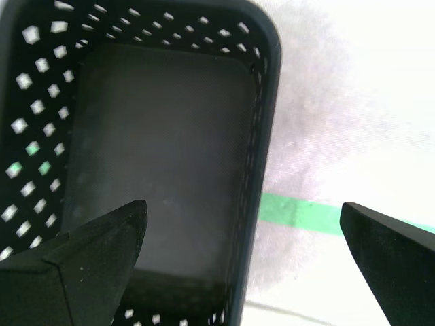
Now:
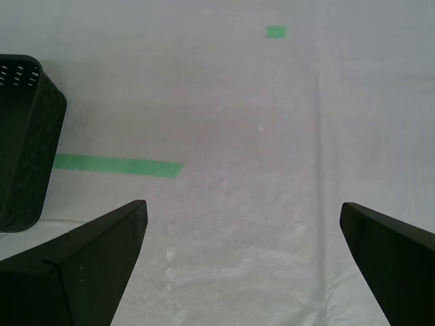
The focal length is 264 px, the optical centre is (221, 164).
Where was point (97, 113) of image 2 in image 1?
[318, 116]
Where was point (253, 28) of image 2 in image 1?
out of view
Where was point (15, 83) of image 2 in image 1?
[168, 42]
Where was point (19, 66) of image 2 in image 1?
[200, 17]
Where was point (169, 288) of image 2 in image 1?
out of view
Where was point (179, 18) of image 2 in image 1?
out of view
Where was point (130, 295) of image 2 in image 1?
out of view
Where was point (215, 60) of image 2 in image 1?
out of view
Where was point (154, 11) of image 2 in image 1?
out of view
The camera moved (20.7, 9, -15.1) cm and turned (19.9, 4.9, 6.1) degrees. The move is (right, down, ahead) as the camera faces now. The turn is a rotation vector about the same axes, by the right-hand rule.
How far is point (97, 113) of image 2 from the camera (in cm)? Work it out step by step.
In image 1: (318, 116)
Lens distortion: small
With the camera's turn undone = (318, 116) rotated by (-19.9, -4.9, -6.1) degrees = (292, 200)
Disparity in x = 292 - 97 = 195 px
Pixels from centre = 292 - 221 = 71 px
Depth = (focal length * move right - pixels from centre * move ahead) / disparity = (264 * 20.7 - 71 * (-15.1)) / 195 = (5464.8 - (-1072.1)) / 195 = 6536.9 / 195 = 33.5 cm
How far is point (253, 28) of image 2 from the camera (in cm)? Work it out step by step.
In image 1: out of view, so can't triangulate
Depth ~ 36.9 cm
